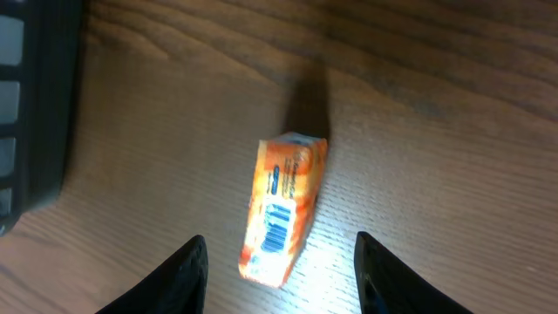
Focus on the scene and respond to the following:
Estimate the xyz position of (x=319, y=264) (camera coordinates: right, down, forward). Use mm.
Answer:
(29, 74, 191)

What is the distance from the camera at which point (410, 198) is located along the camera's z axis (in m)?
0.17

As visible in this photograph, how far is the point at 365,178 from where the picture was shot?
17.4 cm

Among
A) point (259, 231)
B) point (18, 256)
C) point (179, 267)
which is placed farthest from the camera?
point (18, 256)

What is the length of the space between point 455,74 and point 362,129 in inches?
2.23

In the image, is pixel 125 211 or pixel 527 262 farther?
pixel 125 211

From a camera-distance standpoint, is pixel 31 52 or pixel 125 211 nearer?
pixel 31 52

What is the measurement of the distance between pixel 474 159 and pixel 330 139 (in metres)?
0.08

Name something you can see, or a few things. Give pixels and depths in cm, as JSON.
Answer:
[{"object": "orange box", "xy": [283, 209], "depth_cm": 13.4}]

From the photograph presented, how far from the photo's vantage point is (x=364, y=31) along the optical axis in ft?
0.53

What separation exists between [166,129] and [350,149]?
130mm

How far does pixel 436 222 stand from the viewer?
16.7 cm

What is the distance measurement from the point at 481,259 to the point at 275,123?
14.7cm

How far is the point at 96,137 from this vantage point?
223 mm

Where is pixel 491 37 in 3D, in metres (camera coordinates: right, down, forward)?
(0.112, -0.061, 0.146)

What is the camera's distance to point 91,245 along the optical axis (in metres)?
0.24

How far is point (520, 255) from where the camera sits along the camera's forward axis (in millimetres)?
158

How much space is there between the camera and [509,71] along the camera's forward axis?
146 millimetres
